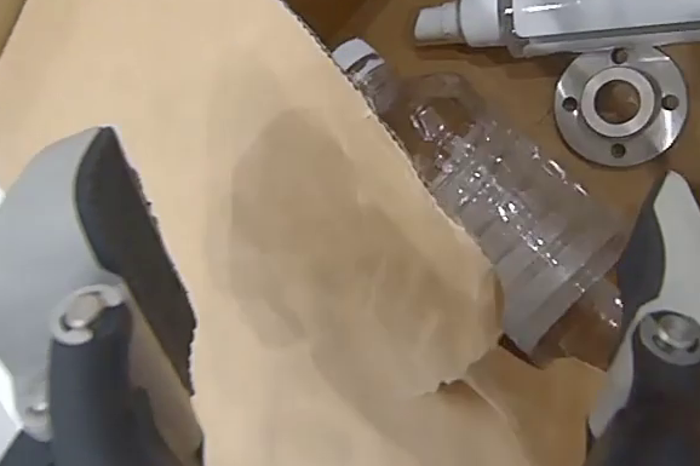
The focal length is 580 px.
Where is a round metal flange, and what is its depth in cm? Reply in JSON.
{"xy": [620, 105], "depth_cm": 26.2}
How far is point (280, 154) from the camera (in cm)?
14.4
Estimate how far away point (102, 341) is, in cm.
7.9
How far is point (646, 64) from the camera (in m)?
0.256
